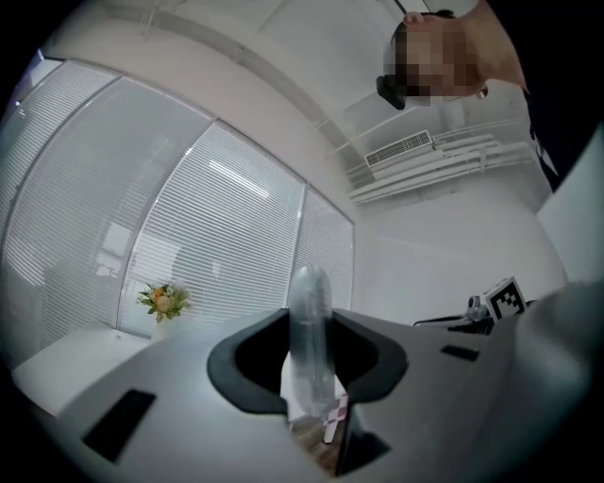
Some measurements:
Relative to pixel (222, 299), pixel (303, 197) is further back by 65.9 centimetres.
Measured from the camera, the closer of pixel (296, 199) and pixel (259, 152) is pixel (259, 152).
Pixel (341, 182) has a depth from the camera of 205.5 centimetres.
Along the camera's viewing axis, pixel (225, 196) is 86.9 centimetres out.
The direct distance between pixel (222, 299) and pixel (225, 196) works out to 66.8 centimetres.
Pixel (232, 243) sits 87.2 centimetres from the camera.
